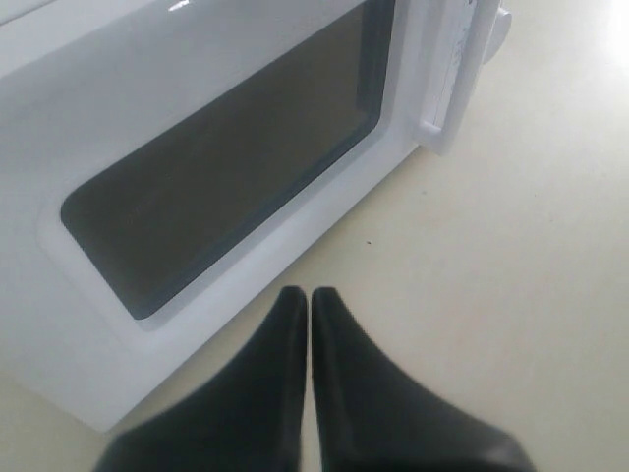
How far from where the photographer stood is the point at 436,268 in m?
0.402

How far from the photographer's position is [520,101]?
1.706 ft

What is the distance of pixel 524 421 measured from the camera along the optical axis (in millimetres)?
328

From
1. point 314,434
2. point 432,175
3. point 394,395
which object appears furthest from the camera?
point 432,175

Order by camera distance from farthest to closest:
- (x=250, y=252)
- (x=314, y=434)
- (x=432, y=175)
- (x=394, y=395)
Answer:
(x=432, y=175), (x=250, y=252), (x=314, y=434), (x=394, y=395)

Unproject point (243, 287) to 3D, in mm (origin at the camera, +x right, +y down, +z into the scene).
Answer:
(-49, 52, 345)

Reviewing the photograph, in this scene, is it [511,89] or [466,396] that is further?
[511,89]

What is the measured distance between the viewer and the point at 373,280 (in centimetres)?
39.8

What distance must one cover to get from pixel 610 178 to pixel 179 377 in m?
0.413

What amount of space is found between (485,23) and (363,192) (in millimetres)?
163

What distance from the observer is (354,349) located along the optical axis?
0.083 m

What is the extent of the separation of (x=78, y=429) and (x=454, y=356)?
0.271m

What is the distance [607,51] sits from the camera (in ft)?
1.854

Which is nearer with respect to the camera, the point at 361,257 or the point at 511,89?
the point at 361,257

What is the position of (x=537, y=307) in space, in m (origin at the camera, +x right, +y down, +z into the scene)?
(0.174, 0.072, 0.378)

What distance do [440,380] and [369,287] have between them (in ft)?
0.288

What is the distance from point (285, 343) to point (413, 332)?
302 millimetres

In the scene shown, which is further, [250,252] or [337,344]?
[250,252]

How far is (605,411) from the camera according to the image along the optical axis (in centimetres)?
32.9

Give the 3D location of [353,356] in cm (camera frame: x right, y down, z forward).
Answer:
(0.7, 2.4, 8.1)

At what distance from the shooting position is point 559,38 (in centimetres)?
58.5

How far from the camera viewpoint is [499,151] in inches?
18.81

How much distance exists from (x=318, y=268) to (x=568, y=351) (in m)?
0.196
